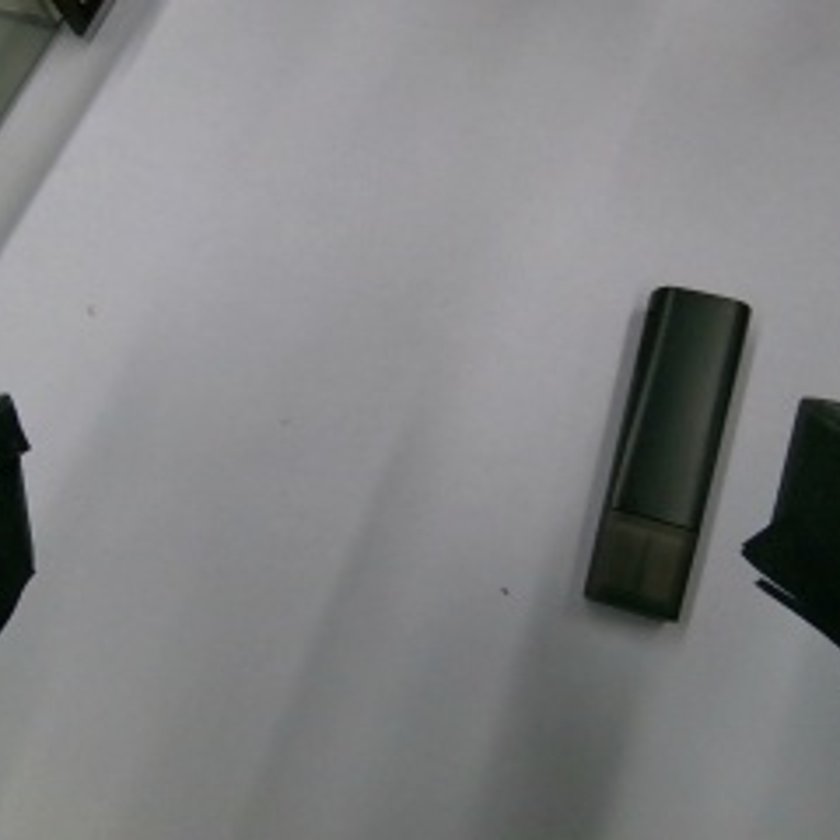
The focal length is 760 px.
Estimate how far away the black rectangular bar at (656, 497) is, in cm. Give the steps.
Physical size ≈ 6.0 cm
Edge pixels: (632, 609), (702, 295)
Apparent size = √((702 - 632)² + (609 - 295)²) = 322 px
Distance from the camera = focal length × physical size / apparent size = 760 × 6.0 / 322 = 14.2 cm
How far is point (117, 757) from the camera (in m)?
0.143
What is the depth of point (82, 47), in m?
0.198
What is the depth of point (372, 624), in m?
0.144
